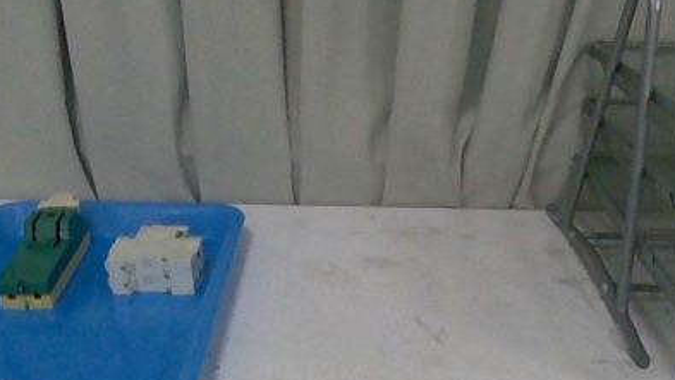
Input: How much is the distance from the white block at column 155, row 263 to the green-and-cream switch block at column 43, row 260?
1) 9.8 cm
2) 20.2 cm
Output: 1) 9.8 cm
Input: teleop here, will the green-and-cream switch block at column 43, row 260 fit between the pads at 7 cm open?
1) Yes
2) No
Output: 1) Yes
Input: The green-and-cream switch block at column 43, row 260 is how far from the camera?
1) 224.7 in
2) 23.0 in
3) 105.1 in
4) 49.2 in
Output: 2) 23.0 in
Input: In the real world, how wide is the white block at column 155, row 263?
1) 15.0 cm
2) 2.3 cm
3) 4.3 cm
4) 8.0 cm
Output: 4) 8.0 cm
